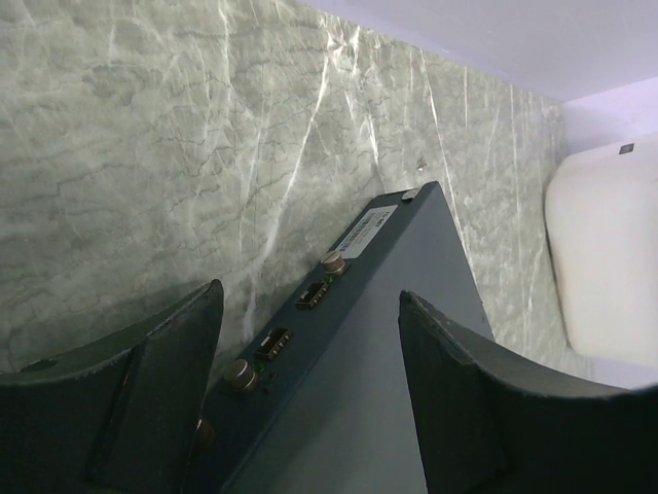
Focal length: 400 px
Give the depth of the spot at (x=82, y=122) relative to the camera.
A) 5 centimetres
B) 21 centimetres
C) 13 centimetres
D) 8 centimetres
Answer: C
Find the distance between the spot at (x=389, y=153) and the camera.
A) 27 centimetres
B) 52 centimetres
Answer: A
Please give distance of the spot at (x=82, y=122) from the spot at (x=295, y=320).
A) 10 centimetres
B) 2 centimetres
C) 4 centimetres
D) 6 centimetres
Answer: A
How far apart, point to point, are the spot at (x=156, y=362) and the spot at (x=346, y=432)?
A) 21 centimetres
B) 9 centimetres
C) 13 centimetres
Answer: B
